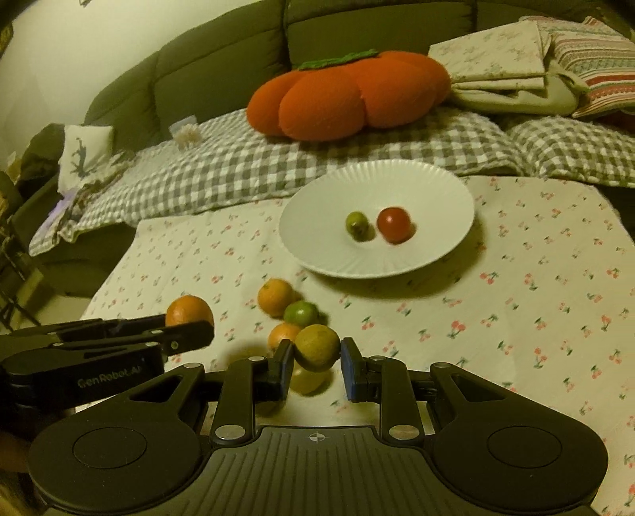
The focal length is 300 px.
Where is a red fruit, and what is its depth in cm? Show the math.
Position in the image: (393, 221)
Opposite edges: (388, 207), (401, 242)
Size in pixels = √((401 − 388)² + (242 − 207)²) = 37 px
True size ≈ 3.8 cm
Distance from the camera = focal length × true size ÷ size in pixels = 300 × 3.8 ÷ 37 = 30.8 cm
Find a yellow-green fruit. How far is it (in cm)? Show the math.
Position in the image: (316, 343)
Opposite edges: (317, 324), (317, 372)
Size in pixels = 372 − 324 = 48 px
True size ≈ 2.1 cm
Distance from the camera = focal length × true size ÷ size in pixels = 300 × 2.1 ÷ 48 = 13.1 cm
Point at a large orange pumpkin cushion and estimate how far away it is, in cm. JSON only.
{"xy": [391, 88], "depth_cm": 33.5}
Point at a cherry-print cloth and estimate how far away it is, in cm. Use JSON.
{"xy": [530, 305], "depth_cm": 20.9}
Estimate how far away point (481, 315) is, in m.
0.220
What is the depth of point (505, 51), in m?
0.366
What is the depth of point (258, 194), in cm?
43.5
